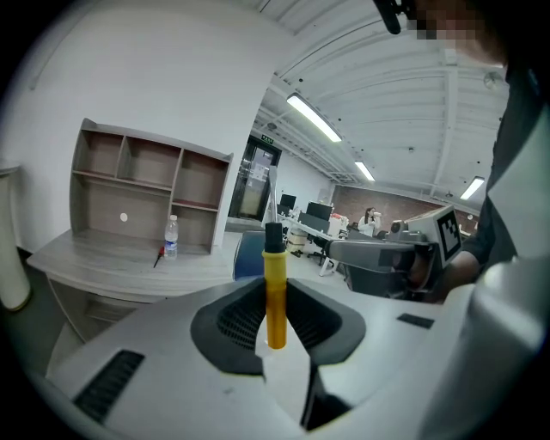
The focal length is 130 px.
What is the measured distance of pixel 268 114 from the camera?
2138 mm

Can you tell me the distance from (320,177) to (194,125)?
15.511ft

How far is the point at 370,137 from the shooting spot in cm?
192.4

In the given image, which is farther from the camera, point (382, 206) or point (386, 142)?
point (382, 206)

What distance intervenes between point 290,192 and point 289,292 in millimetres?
4172

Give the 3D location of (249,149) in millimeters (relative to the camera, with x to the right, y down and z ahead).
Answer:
(-688, -1844, 3188)

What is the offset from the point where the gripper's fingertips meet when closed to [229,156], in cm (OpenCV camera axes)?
(-25.8, -39.0, 54.2)

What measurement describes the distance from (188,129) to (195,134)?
4.9 centimetres

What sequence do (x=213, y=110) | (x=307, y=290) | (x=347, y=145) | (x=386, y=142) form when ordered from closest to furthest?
1. (x=307, y=290)
2. (x=213, y=110)
3. (x=386, y=142)
4. (x=347, y=145)

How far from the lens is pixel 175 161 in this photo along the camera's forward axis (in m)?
0.568

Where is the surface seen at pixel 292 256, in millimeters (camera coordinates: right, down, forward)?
(383, 863, 2800)

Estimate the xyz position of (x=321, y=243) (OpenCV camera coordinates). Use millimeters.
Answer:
(1023, 569, 2731)

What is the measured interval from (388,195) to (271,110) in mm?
4391

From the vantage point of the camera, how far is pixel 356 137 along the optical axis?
2.148 meters

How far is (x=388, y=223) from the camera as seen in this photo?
349.6 centimetres

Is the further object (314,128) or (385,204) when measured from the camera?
(385,204)

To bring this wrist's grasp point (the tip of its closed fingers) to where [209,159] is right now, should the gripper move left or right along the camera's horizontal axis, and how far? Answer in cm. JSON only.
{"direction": "left", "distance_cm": 38.1}

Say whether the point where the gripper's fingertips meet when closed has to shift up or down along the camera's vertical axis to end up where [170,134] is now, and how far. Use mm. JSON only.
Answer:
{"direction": "up", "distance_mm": 499}

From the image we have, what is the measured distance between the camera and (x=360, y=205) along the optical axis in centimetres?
425.9

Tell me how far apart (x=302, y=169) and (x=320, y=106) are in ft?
8.196

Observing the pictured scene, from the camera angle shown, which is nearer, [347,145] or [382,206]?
[347,145]

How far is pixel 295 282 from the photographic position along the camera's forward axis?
93mm

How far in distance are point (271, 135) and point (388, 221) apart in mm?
4471

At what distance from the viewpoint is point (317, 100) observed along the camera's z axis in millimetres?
1554

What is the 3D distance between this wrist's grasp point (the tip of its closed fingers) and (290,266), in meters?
2.393

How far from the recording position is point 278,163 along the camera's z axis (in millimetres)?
3683

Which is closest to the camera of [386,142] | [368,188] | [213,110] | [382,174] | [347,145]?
[213,110]
